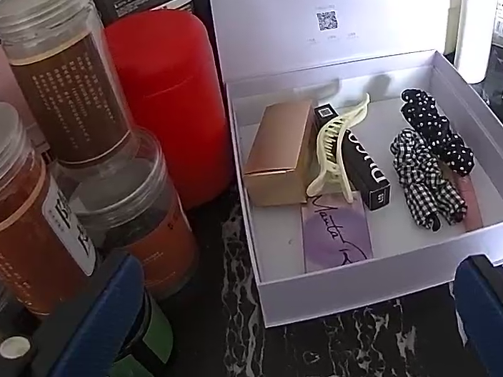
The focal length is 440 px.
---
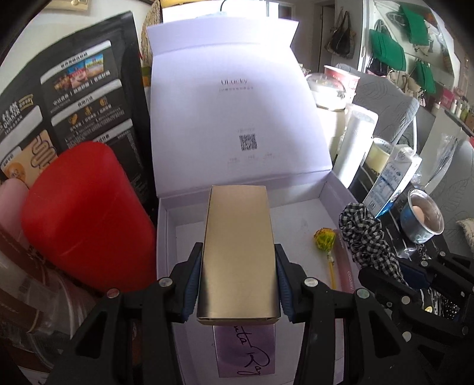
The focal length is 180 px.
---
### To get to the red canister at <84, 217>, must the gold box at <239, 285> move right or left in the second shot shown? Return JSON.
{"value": "left"}

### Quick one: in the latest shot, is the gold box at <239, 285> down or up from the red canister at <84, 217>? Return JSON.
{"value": "down"}

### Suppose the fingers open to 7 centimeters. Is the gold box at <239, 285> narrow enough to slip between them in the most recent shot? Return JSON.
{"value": true}

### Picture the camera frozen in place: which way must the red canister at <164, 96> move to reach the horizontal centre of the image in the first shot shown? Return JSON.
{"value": "right"}

